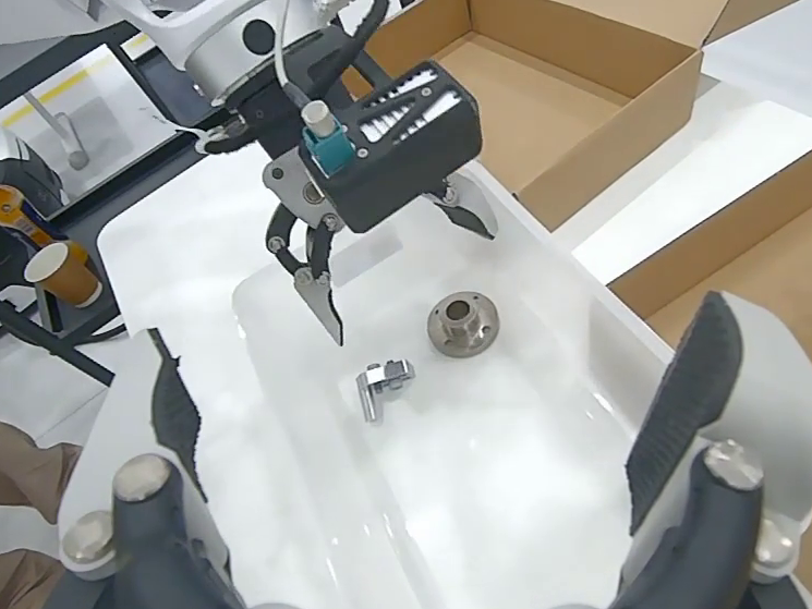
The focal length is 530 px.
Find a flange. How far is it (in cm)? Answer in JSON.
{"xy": [462, 327], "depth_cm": 38.3}
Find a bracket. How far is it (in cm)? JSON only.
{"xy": [377, 377], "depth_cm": 37.7}
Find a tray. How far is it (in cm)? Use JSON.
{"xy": [529, 484], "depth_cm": 32.5}
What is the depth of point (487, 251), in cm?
43.1
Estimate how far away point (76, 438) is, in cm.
133.5
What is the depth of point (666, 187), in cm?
44.3
